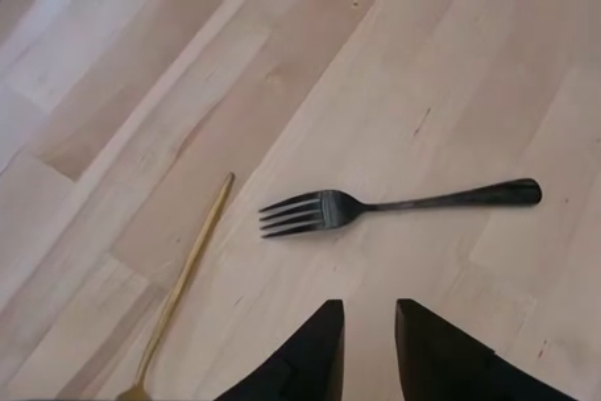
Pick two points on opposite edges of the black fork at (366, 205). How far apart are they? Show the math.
Actual size ≈ 17.3 cm
Edges: (261, 218), (538, 184)
Size in pixels = √((538 - 261)² + (218 - 184)²) = 279 px
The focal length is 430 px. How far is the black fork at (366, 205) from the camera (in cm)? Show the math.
Distance = focal length · actual size / size in pixels = 430 · 17.3 / 279 = 26.7 cm
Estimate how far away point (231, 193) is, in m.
0.270
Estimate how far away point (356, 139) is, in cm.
27.7
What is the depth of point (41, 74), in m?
0.295
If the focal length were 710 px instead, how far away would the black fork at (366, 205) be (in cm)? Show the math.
Distance = focal length · actual size / size in pixels = 710 · 17.3 / 279 = 44.0 cm
